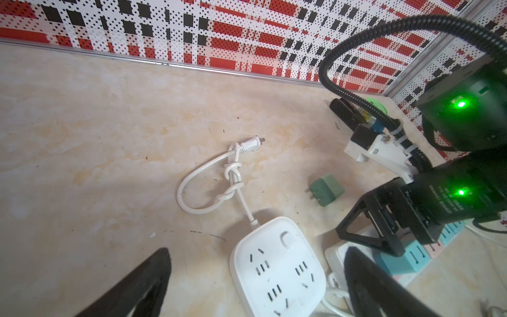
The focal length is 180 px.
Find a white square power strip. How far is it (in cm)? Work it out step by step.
Pixel: (278, 276)
Edge pixels: (239, 295), (314, 254)
Size in pixels = √((314 − 239)² + (295 − 254)²) = 85 px
Real size ≈ 10.1 cm
Depth = focal length × real size / size in pixels = 180 × 10.1 / 85 = 21.4 cm
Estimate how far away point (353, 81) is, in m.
0.65
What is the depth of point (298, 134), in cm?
39.2
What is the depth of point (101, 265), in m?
0.18
